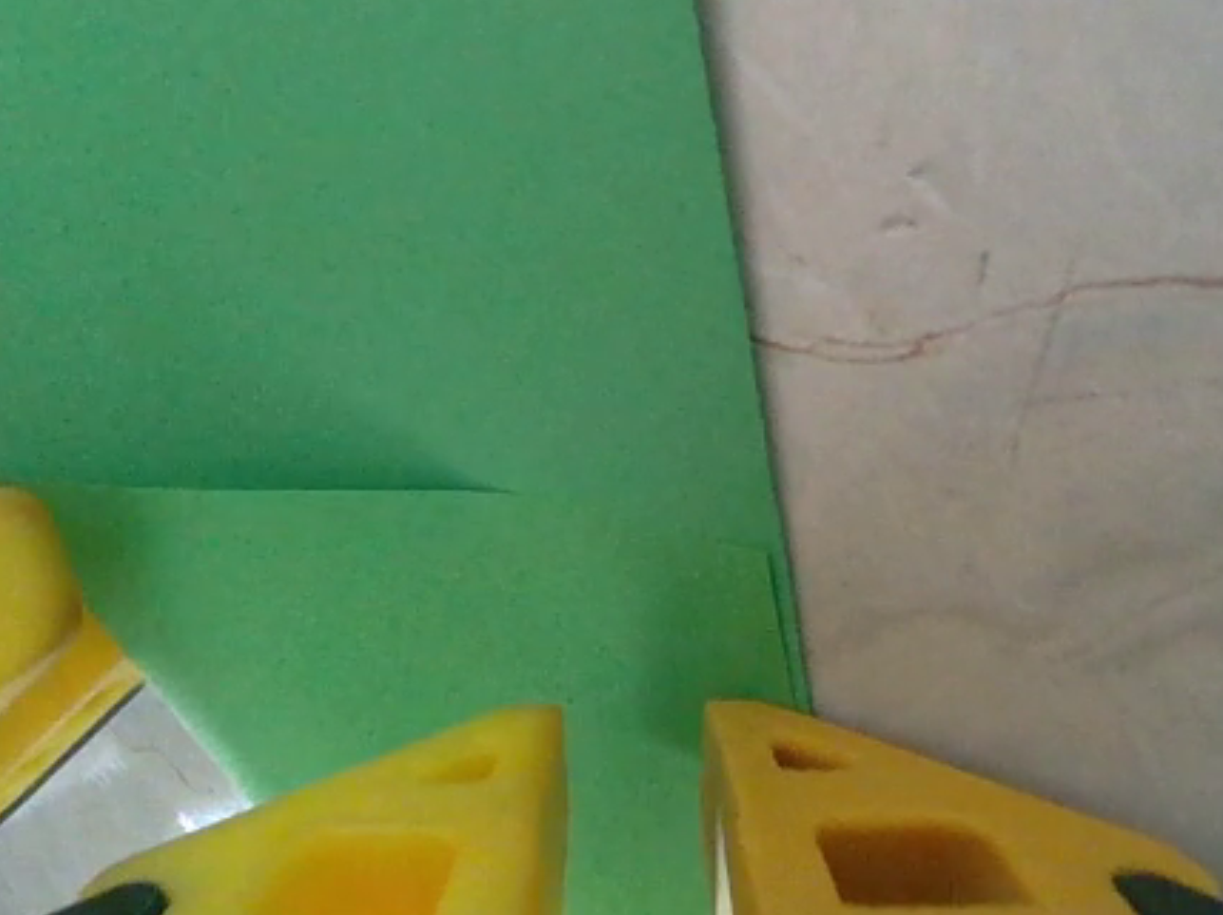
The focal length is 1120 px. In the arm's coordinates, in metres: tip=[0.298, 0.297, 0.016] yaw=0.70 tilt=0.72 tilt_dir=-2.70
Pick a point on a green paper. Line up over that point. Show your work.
Green paper: at (406, 611)
Where the gripper would land: (657, 747)
Error right in the picture ≈ -0.027 m
Error up in the picture ≈ 0.005 m
Picture right, in the arm's axes = (cos(yaw), sin(yaw)) = (cos(0.70), sin(0.70)) = (0.765, 0.644)
Picture up, in the arm's axes = (-sin(yaw), cos(yaw)) = (-0.644, 0.765)
Move = error right × picture right + error up × picture up = -0.027 × (0.765, 0.644) + 0.005 × (-0.644, 0.765) = (-0.024, -0.014) m
New position = tip + move = (0.298, 0.297) + (-0.024, -0.014) = (0.274, 0.283) m
Length of the move = √((-0.024)² + (-0.014)²) = 0.028 m
Lined up already (within 0.02 m)? 0.028 ≥ 0.02, so no
